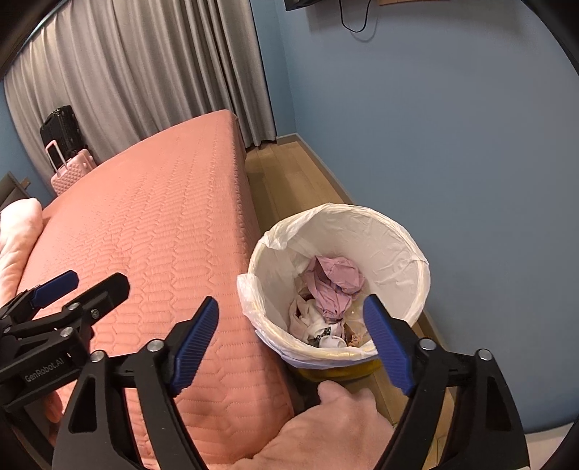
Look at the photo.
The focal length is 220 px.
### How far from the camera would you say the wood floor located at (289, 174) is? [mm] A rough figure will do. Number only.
1419

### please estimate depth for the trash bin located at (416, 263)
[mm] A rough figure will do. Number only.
285

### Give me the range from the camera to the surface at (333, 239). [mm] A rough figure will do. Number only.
418

